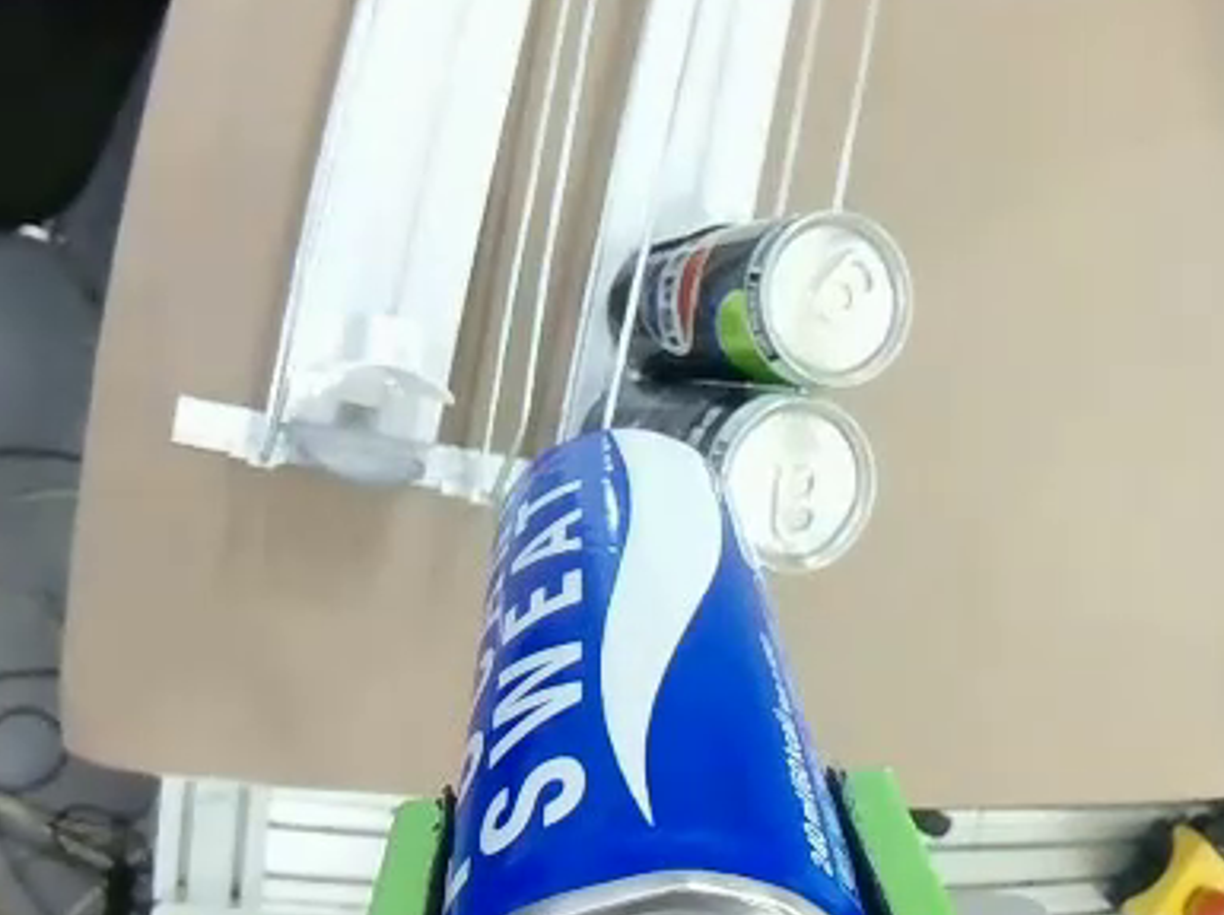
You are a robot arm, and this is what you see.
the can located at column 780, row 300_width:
50 mm
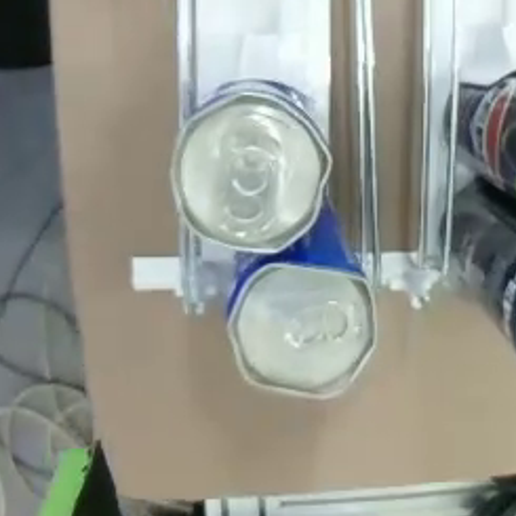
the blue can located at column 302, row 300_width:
50 mm
